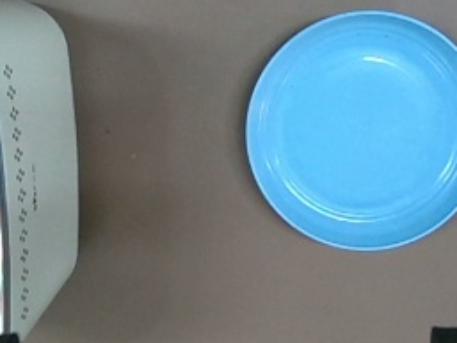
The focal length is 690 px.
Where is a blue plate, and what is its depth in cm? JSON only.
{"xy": [368, 112], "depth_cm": 57.4}
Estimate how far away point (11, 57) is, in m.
0.434
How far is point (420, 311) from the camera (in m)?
0.604
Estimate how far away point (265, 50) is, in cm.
57.4
